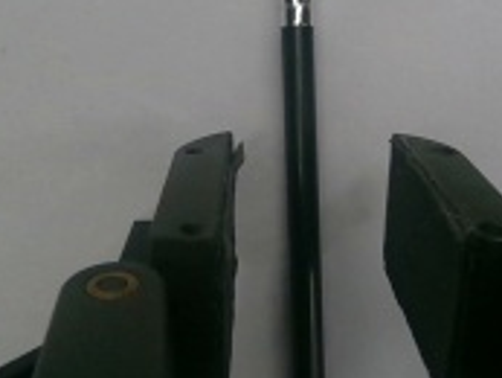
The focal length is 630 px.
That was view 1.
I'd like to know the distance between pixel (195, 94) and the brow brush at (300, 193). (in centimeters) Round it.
3 centimetres
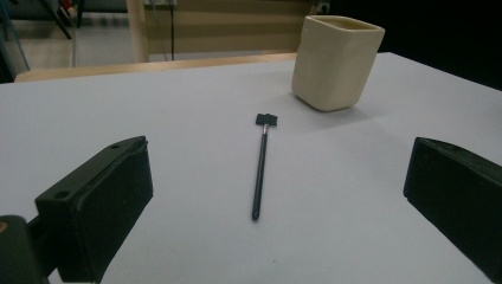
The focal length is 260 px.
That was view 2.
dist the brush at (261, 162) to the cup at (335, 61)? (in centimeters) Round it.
16 centimetres
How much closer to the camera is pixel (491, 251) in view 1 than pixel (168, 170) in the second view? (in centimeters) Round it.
16 centimetres
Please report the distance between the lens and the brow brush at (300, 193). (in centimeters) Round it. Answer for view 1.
12 centimetres
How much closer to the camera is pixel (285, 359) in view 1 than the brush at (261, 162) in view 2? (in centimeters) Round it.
12 centimetres
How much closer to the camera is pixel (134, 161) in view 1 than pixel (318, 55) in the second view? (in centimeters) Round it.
20 centimetres
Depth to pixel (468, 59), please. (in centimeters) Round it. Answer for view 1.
12 centimetres
